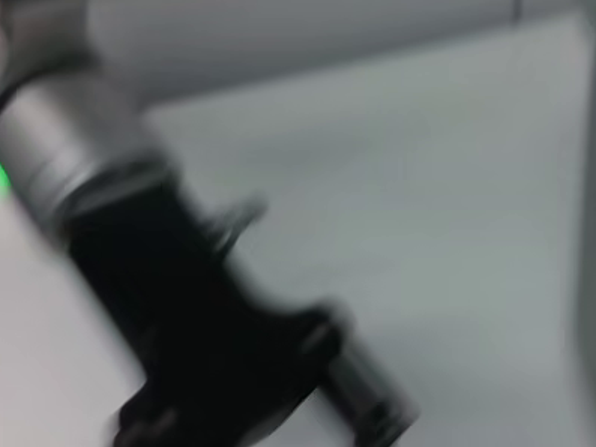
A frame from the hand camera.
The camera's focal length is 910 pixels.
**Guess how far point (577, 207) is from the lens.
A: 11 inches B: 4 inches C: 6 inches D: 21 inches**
D

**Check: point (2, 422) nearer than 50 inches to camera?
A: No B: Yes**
B

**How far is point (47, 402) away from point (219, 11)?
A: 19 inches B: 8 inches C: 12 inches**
C

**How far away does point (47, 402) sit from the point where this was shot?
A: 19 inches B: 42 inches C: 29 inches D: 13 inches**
A

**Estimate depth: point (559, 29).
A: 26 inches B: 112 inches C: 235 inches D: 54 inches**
A

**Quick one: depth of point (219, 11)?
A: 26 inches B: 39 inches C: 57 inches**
A

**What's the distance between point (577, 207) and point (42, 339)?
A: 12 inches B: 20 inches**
A

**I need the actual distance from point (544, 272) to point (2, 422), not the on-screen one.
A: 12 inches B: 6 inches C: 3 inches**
A

